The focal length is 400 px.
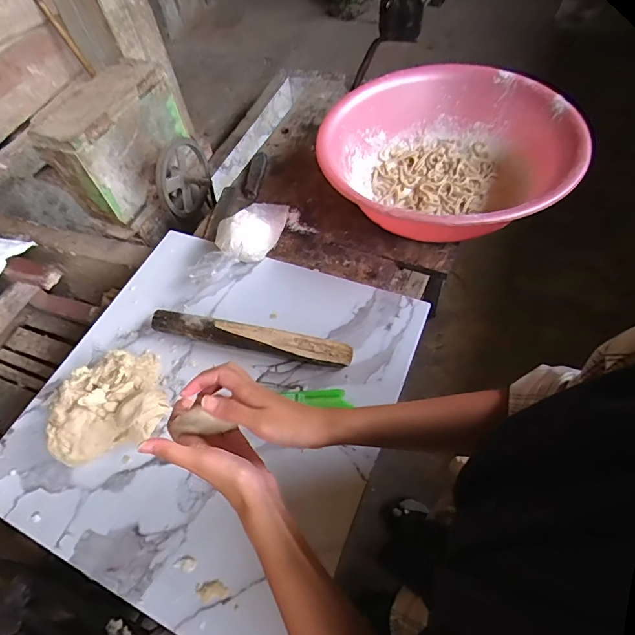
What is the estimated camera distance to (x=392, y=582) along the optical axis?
43.64 inches

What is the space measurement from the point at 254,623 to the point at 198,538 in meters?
0.11

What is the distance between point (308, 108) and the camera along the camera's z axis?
3.060 ft

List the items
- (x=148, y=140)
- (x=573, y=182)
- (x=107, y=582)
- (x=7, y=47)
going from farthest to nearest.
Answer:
(x=7, y=47) > (x=148, y=140) > (x=573, y=182) > (x=107, y=582)

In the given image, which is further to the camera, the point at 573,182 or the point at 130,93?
the point at 130,93

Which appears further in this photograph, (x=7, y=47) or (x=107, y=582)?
(x=7, y=47)

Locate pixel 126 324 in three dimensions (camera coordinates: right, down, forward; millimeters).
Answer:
(-311, 12, 646)

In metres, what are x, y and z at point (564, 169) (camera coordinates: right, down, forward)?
(0.408, -0.244, 0.655)

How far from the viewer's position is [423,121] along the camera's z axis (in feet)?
2.69

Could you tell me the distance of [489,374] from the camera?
1612 mm

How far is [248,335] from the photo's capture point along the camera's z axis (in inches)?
22.54

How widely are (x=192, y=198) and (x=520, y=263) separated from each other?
128.3cm

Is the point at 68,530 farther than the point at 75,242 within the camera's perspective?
No

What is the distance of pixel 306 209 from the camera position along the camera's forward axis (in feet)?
2.47

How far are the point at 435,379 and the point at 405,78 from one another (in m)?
1.11

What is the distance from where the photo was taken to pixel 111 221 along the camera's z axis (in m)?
1.01

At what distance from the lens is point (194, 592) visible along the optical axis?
439 mm

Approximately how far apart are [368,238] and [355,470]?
0.39 m

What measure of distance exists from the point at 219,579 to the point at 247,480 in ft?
0.65

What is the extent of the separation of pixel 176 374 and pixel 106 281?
700mm

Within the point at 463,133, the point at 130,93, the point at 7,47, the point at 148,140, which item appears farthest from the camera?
the point at 7,47

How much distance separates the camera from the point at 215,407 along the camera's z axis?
1.120ft

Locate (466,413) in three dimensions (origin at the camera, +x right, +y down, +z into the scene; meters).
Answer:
(0.140, 0.090, 0.372)
